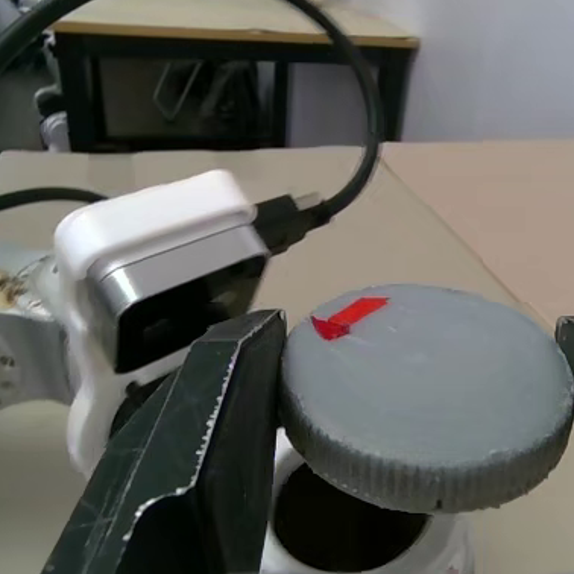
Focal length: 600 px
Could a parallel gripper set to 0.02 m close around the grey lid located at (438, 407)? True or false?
false
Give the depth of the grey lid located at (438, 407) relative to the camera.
8.6 cm
